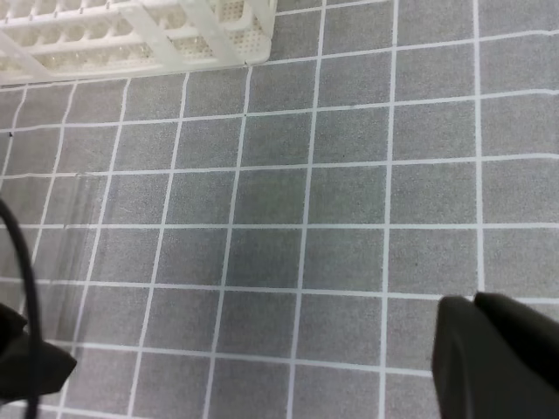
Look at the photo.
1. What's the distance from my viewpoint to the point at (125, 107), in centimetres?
Around 38.9 centimetres.
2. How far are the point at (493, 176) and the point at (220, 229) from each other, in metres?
Best guess: 0.161 metres.
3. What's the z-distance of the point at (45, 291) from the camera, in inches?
The depth is 14.2 inches.
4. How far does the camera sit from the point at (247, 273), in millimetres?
That's 319 millimetres.
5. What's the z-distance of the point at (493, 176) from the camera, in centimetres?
Estimated at 29.1 centimetres.
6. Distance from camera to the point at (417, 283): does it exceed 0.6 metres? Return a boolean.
false
